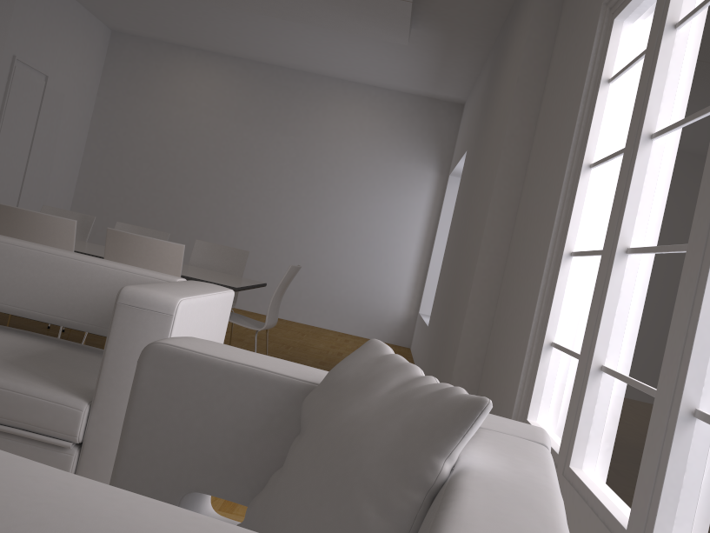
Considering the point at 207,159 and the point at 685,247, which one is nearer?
the point at 685,247

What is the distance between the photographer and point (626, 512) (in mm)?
2187

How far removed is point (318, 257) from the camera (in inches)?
428

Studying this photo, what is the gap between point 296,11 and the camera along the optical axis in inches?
298

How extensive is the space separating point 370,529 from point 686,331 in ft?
4.05

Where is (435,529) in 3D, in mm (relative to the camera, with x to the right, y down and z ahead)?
(78, 254, 754)

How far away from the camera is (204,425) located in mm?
1435

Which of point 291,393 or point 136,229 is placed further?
point 136,229

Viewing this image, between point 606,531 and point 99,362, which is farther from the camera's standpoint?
point 99,362

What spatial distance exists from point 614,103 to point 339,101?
7.85 meters

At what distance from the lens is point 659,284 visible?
2.31m

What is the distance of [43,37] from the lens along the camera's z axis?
29.9 ft

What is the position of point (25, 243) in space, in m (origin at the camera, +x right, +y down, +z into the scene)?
(-1.23, -0.09, 2.86)

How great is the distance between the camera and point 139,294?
217 centimetres

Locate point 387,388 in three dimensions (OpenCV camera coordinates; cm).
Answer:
(5, 19, 122)

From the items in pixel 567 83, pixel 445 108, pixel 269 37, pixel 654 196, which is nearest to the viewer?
pixel 654 196

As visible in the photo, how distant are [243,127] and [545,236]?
7670 millimetres

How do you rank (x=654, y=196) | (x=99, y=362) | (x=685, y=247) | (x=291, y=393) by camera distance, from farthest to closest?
(x=99, y=362), (x=654, y=196), (x=685, y=247), (x=291, y=393)

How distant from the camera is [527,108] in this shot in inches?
198

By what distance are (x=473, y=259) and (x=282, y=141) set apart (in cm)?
612

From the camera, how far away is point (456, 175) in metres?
10.4

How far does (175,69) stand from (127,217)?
2233 mm

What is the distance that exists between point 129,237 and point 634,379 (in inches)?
120
